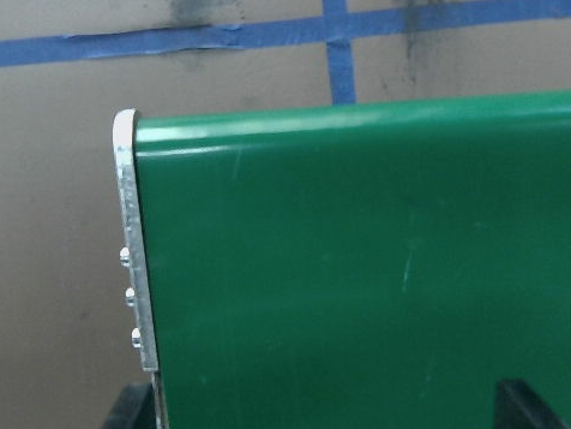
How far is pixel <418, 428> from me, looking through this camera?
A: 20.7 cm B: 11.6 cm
A

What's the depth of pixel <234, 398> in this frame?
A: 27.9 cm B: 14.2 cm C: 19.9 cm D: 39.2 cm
C

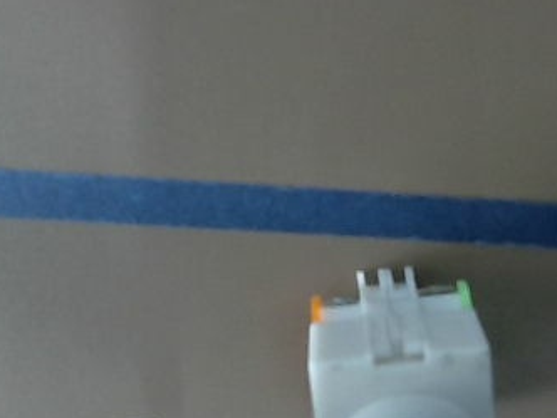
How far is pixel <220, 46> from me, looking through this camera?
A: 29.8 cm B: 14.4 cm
B

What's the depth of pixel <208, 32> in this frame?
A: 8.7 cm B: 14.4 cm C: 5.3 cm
B

